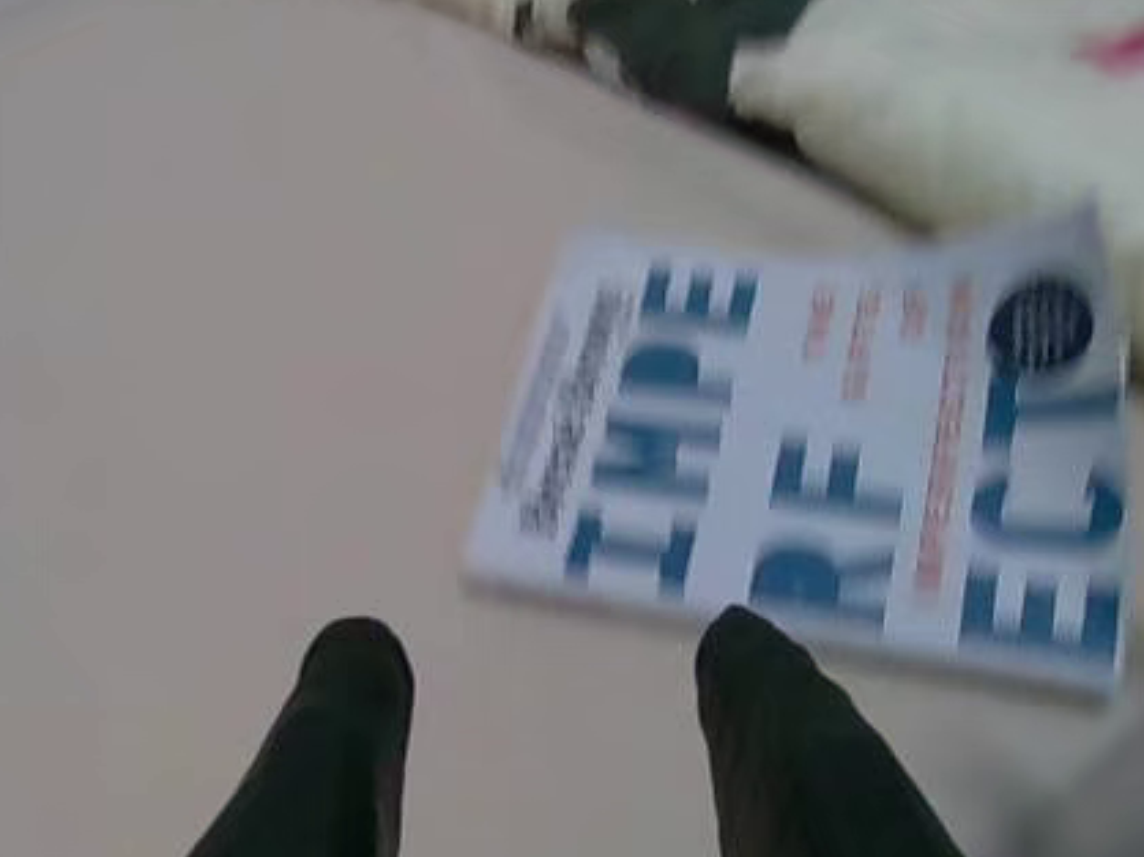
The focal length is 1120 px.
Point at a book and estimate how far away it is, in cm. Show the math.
Position in the image: (868, 447)
Endpoints: (532, 353), (1122, 454)
Apparent size = sqrt((1122 - 532)^2 + (454 - 353)^2) = 599 px
Real size ≈ 18.7 cm
Depth = focal length * real size / apparent size = 1120 * 18.7 / 599 = 35.0 cm
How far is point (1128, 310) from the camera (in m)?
0.360
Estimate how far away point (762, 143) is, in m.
0.487
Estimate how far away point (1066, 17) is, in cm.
45.4
